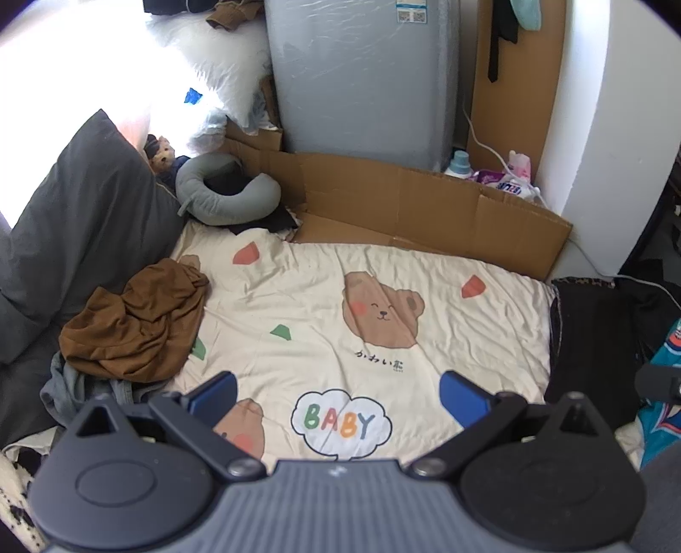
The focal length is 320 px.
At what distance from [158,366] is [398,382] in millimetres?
483

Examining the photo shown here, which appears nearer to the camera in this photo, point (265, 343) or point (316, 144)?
point (265, 343)

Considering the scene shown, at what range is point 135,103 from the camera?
0.578 m

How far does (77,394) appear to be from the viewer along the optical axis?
1.456ft

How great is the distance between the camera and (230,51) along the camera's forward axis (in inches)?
22.44

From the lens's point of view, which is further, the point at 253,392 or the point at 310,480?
the point at 253,392

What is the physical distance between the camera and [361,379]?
1.905 feet

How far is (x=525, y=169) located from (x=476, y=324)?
428 mm

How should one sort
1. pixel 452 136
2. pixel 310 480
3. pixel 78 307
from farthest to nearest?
1. pixel 452 136
2. pixel 78 307
3. pixel 310 480

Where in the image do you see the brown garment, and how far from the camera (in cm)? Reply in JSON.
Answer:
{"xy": [136, 323], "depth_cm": 59.3}

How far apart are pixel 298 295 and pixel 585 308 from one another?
2.085 ft

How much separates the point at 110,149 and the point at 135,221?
0.200m

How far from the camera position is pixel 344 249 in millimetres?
788

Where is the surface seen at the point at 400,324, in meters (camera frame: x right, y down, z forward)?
(0.127, 0.049, 0.646)

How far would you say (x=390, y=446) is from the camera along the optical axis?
0.491 meters

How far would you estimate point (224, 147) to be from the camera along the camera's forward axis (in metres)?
0.815

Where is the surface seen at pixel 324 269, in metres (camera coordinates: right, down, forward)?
(-0.034, -0.076, 0.750)

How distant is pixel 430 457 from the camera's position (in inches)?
2.49
